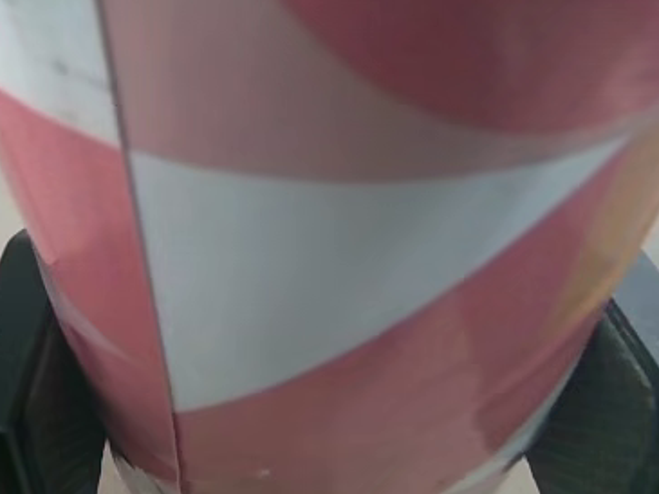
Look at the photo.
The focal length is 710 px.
Measure the spot at (94, 482) to the tube at (380, 208), straight line.
Answer: approx. 42 mm
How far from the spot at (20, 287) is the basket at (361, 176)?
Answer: I can't see the basket here.
